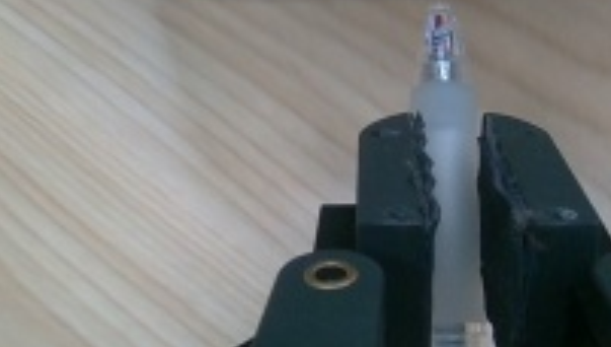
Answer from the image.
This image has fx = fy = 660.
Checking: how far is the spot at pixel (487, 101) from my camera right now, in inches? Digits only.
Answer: 6.0
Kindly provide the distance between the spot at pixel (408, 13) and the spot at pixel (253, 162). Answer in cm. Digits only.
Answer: 5.4
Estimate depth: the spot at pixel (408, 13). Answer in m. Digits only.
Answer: 0.164
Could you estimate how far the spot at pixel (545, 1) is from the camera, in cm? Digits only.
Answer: 16.0
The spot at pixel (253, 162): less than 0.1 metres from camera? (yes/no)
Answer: no
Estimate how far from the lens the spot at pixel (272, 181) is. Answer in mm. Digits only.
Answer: 150
